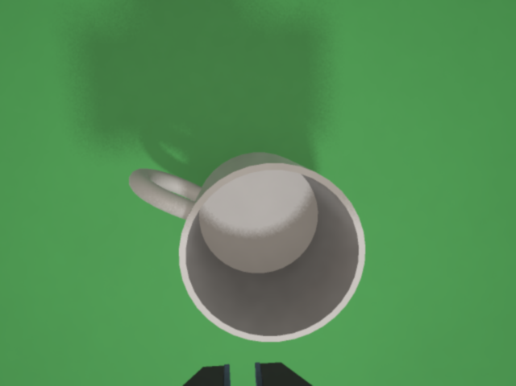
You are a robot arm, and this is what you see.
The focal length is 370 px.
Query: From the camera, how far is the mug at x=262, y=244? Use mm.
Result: 253 millimetres
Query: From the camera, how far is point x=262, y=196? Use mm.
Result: 247 millimetres
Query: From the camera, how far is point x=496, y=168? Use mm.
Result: 261 millimetres
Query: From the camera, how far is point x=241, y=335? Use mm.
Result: 176 millimetres
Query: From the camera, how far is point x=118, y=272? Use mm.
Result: 252 millimetres
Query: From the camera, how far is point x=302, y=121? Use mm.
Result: 245 millimetres
